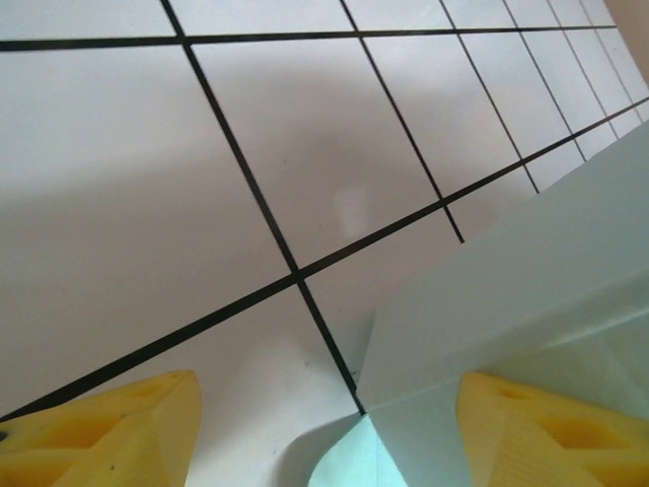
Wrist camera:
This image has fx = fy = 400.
what is distance of the point at <398, 325> to the camera
(Unit: centimeters)
=> Approximately 13.6cm.
Please estimate how far the point at <155, 414> lies from the point at <648, 287>. (Unit: centimeters)
=> Approximately 8.6cm.
Depth estimate for the point at <170, 311>, please. (Unit: centimeters)
=> Approximately 12.2cm.
What is the distance between the camera and the point at <314, 175>? (Unit: centimeters)
=> Approximately 16.9cm.
please estimate depth for the point at <648, 287>
(Unit: centimeters)
=> Approximately 6.3cm.
Who's farther from the camera here, the point at <155, 414> or the point at <345, 174>?
=> The point at <345, 174>.
distance from camera to the point at <29, 235>? (Unit: centimeters)
=> Approximately 10.8cm.
How far is the point at <170, 311> to the point at <398, 325>? (Unit: centimeters)
=> Approximately 7.4cm.
